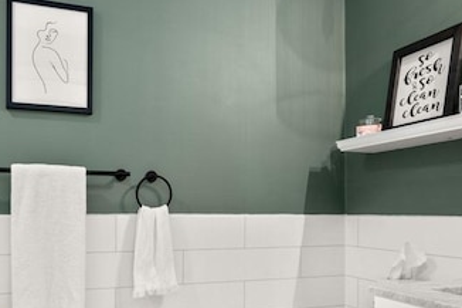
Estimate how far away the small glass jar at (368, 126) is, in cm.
200.8
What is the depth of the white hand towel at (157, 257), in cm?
194.3
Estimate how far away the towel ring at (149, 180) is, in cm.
202.8
